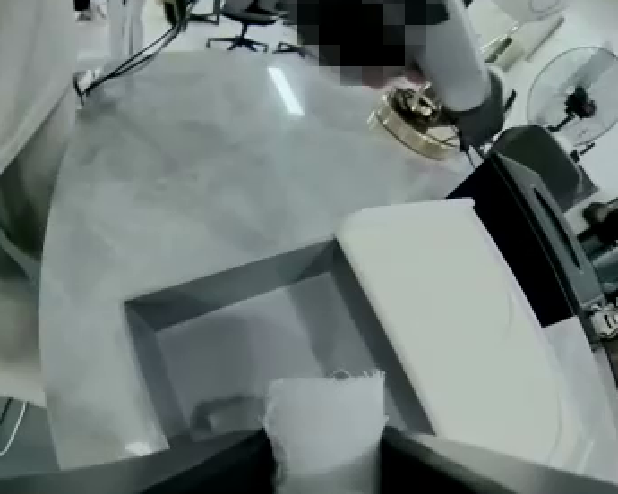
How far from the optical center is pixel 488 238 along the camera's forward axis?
201 millimetres

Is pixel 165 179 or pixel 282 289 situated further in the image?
pixel 165 179

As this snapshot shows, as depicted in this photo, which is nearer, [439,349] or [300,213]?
[439,349]

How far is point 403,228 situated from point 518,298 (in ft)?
0.378

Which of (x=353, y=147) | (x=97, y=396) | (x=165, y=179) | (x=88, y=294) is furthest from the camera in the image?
(x=353, y=147)

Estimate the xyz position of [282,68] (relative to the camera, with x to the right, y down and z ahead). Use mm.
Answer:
(-45, -282, 407)

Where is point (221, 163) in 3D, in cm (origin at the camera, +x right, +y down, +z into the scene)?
(-8.2, -8.0, 25.4)

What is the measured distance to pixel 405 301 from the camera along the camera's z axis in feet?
0.471

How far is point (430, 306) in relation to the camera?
0.147m

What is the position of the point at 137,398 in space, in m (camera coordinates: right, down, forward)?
(-0.105, 0.085, 0.132)

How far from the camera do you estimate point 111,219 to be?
0.189 meters

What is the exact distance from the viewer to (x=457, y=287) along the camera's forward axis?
16.1 cm

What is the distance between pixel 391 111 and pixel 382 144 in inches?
2.62

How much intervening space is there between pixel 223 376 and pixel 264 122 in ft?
0.899

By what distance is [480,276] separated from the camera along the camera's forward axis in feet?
0.573

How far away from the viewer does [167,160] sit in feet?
0.776

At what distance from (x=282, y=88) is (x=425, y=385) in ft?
1.308

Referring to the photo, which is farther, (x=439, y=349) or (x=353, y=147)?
(x=353, y=147)

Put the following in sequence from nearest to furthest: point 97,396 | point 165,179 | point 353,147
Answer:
point 97,396, point 165,179, point 353,147

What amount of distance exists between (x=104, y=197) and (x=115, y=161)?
4.2 cm

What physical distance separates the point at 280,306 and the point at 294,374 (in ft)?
0.156

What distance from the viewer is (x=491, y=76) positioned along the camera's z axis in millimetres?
934

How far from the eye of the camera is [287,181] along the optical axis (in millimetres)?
268
